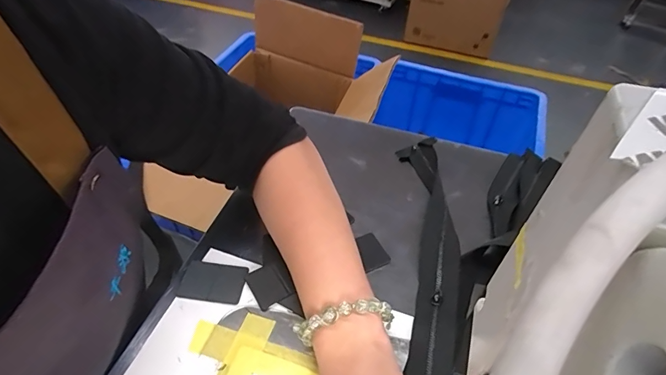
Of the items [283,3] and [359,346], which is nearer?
[359,346]

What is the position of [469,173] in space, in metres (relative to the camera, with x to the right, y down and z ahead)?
(0.149, -0.015, 0.433)

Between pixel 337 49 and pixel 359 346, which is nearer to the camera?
pixel 359 346

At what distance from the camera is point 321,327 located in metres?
0.27

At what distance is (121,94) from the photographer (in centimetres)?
23.6

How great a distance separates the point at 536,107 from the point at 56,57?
87.8 centimetres

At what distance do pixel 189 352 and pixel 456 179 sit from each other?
0.30 meters

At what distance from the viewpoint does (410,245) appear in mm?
367

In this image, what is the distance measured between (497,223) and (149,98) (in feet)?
1.03

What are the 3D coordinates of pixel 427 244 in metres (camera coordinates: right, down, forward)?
(0.086, 0.052, 0.363)

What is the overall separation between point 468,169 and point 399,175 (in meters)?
0.08

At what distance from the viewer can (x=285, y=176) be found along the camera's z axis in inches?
12.77

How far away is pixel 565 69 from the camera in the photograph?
2.27 m

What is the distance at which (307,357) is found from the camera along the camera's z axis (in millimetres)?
295

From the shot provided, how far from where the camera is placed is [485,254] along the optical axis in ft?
1.21

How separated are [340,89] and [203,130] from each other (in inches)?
25.28

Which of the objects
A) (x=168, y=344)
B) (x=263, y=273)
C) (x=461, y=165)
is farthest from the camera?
(x=461, y=165)

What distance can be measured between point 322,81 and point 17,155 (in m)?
0.75

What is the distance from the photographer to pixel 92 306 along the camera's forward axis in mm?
249

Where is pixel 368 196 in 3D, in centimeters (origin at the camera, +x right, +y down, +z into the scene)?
(3.7, 0.9, 40.9)

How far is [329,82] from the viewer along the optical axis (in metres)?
0.90

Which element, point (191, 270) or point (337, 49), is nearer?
point (191, 270)

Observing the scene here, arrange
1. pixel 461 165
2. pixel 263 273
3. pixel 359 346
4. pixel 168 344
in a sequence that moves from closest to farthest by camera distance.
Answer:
1. pixel 359 346
2. pixel 168 344
3. pixel 263 273
4. pixel 461 165
